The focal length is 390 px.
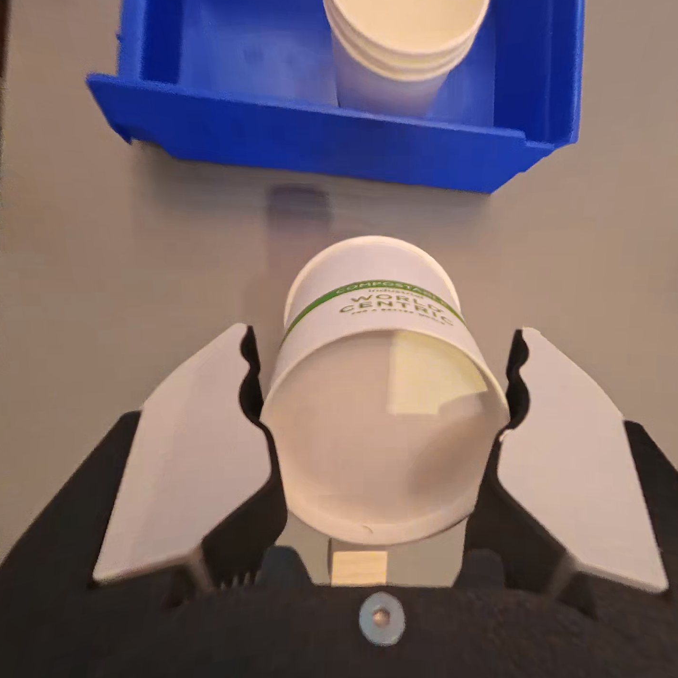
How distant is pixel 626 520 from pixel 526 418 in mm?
27

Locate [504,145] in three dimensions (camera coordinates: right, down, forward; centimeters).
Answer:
(10.6, -12.3, 23.9)

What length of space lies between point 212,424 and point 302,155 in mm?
251

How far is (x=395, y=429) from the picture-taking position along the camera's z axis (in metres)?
0.093

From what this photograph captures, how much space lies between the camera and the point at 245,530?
0.068 m

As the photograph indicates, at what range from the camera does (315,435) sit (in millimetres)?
95

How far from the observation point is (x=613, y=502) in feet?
0.203

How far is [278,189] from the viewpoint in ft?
1.065

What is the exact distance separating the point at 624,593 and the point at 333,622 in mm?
42

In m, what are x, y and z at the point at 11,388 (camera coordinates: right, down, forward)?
(-0.232, 0.036, 0.308)

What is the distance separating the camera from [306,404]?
0.303ft

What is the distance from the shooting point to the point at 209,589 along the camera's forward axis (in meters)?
0.065

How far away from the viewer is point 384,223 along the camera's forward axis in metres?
0.325

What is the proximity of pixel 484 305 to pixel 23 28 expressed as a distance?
412 mm

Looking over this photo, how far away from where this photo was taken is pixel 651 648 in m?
0.044

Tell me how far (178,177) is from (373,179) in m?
0.154

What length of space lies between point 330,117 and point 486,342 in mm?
207

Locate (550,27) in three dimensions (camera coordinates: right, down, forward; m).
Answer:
(0.149, -0.217, 0.261)
